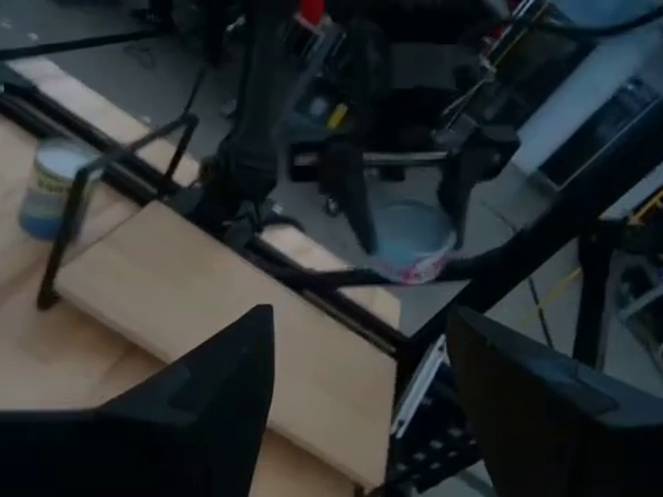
closer to camera: the spot at (x=213, y=420) or the spot at (x=647, y=304)? Return JSON.

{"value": "spot at (x=213, y=420)"}

i need the depth for the spot at (x=167, y=66)
(Unit: cm) No need to be exact. Return JSON.

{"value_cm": 296}

Quick one: how much further out is the spot at (x=144, y=254) than the spot at (x=467, y=352)? (Unit: cm) No need to be exact. Return JSON.

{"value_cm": 42}

What distance is the spot at (x=546, y=450) from the camera at? (Unit: cm) No need to be exact. Return JSON.

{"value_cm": 7}

